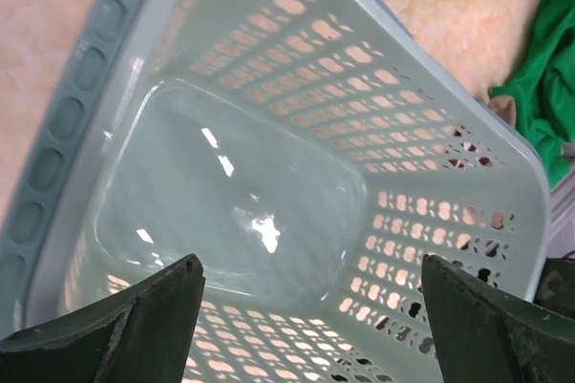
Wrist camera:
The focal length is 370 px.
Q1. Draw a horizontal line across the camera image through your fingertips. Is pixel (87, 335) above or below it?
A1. below

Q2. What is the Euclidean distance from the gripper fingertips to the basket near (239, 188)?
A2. about 182 millimeters

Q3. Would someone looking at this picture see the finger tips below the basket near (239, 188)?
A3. yes

